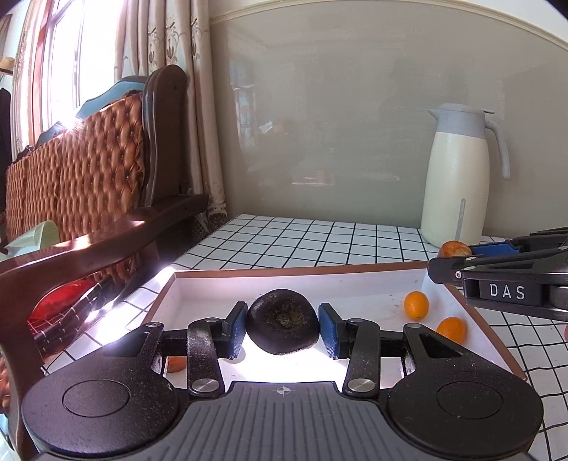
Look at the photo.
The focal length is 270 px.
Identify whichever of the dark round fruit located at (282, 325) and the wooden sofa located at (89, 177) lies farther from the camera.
The wooden sofa.
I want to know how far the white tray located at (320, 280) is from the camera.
314 mm.
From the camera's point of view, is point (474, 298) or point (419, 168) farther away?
Point (419, 168).
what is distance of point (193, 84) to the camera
542 mm.
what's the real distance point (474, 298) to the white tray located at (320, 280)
215 mm.
